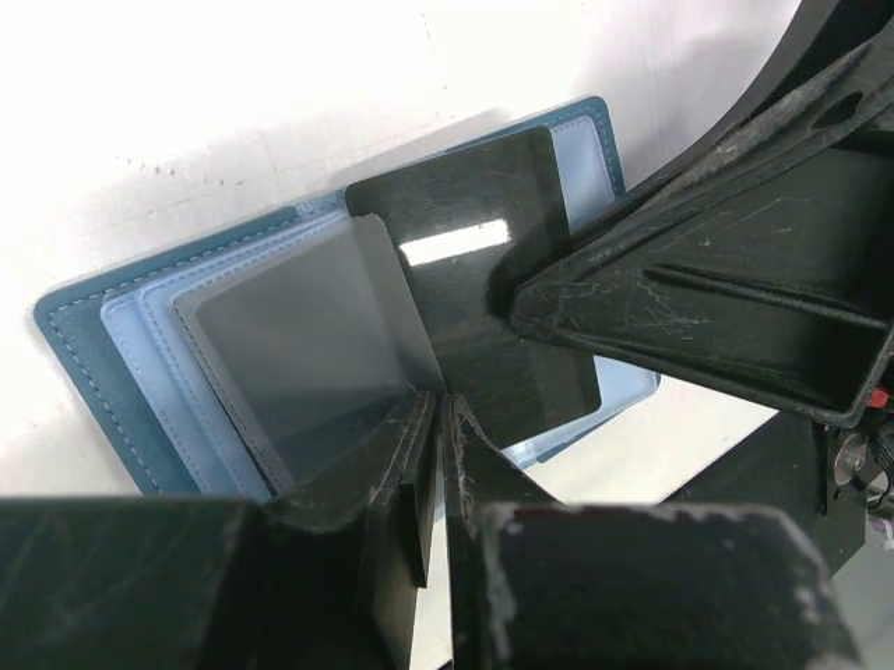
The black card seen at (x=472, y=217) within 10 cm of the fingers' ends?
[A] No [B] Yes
B
